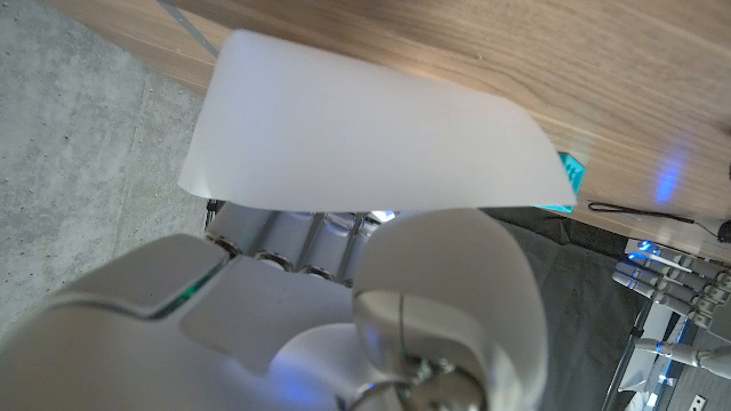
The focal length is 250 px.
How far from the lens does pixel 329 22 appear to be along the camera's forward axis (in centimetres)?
17.8

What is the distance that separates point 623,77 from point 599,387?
1.23 metres

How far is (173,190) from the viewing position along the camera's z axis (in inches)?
26.15

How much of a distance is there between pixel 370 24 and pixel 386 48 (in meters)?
0.02

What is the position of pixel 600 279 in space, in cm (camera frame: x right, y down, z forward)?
(82.1, 21.4, 86.7)

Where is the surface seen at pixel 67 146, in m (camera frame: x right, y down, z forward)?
(-0.453, -0.093, 0.392)

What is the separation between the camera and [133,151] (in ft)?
1.67

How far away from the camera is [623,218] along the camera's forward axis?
53.3 cm

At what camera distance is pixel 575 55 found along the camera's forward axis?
0.458 ft

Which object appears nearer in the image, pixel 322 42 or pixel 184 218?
pixel 322 42

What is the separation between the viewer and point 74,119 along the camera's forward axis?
0.39m

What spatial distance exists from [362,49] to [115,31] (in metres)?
0.38

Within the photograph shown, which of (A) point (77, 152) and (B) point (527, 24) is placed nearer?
(B) point (527, 24)

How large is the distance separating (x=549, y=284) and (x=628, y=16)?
99.4cm

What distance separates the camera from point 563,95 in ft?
0.59

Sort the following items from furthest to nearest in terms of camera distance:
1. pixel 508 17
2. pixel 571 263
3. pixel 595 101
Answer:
pixel 571 263 → pixel 595 101 → pixel 508 17

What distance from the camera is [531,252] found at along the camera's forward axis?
34.33 inches
